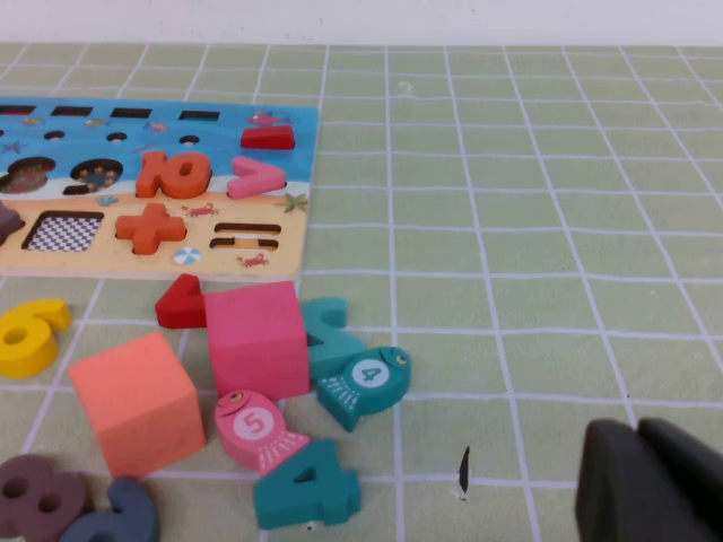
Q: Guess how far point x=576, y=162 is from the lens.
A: 35.6 cm
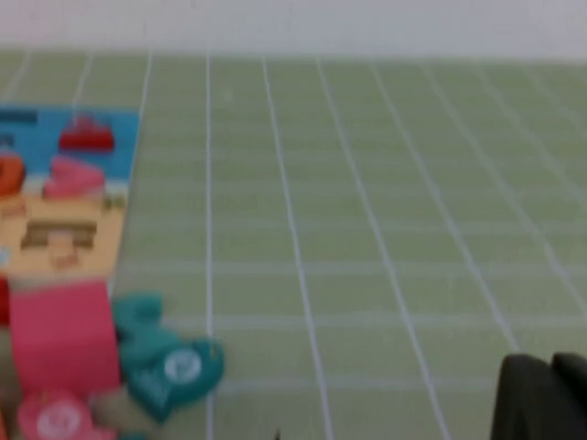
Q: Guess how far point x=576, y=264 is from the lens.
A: 31.4 cm
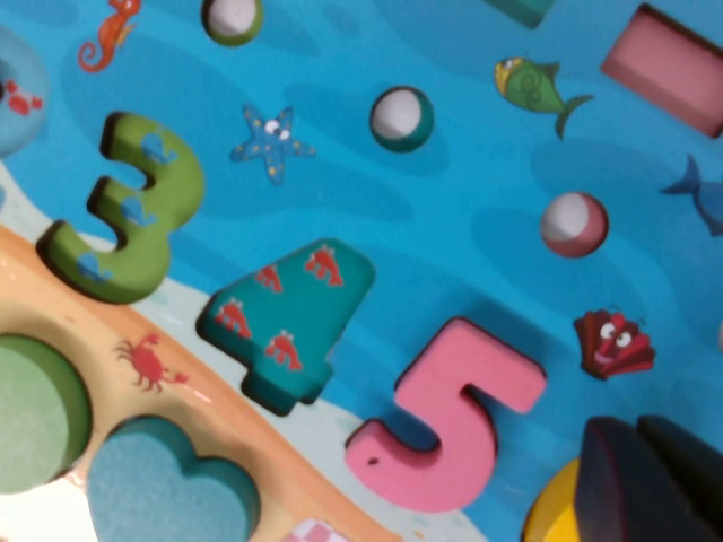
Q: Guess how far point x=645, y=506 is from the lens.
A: 8.4 cm
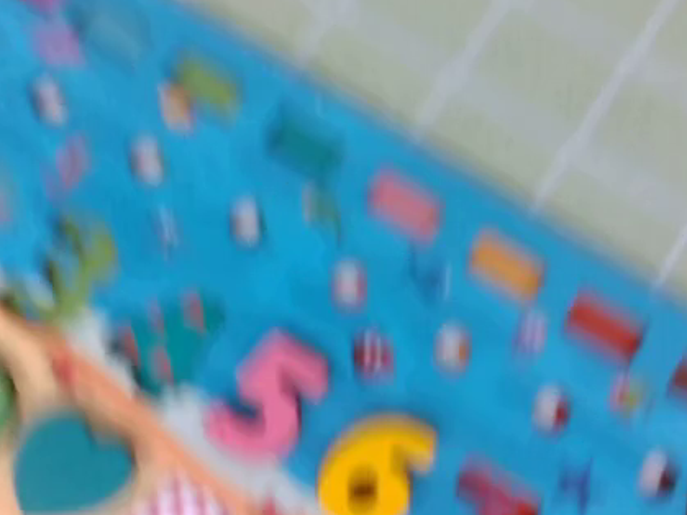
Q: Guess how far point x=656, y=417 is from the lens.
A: 30.5 cm
